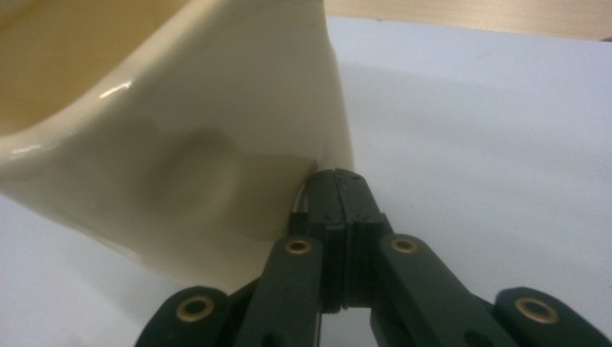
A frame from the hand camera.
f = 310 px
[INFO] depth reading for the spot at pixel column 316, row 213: 3.2 inches
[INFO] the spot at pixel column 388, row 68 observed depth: 7.9 inches
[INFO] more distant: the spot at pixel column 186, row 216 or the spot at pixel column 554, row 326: The spot at pixel column 186, row 216
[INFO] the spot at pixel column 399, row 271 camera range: 2.5 inches
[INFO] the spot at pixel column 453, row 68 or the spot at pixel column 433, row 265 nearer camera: The spot at pixel column 433, row 265
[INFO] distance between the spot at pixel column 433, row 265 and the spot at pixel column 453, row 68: 6.4 inches
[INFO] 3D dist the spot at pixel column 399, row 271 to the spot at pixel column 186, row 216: 2.0 inches
